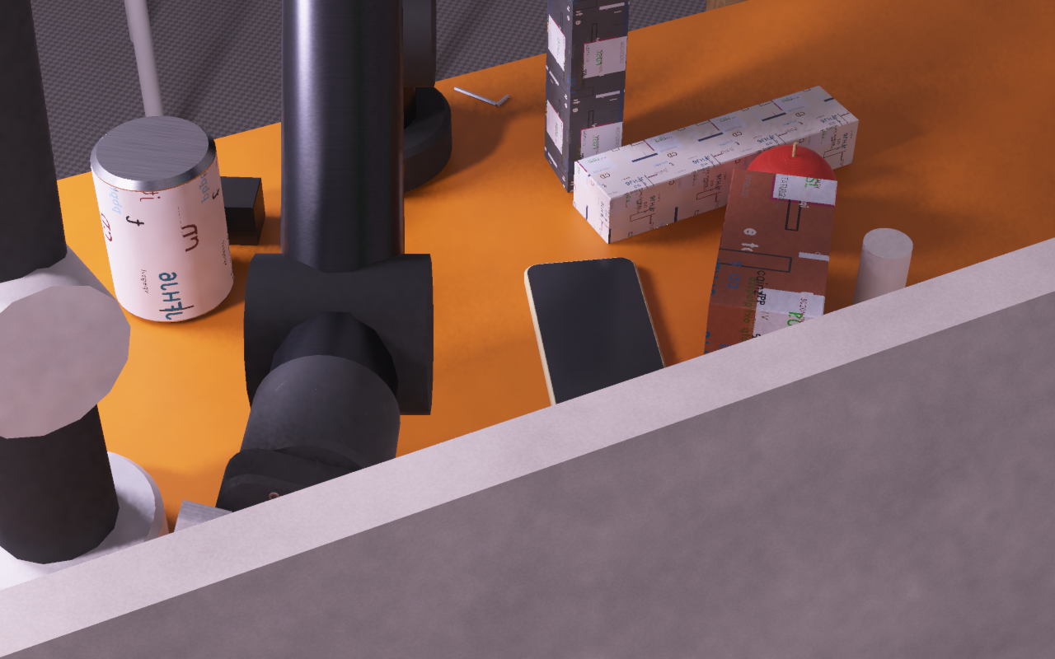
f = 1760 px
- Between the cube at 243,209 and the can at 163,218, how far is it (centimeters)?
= 10.2
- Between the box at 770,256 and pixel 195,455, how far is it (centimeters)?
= 35.1
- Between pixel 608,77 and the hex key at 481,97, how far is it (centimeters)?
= 15.7
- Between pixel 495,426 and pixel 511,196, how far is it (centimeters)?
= 73.5
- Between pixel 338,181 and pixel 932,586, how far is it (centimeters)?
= 43.6
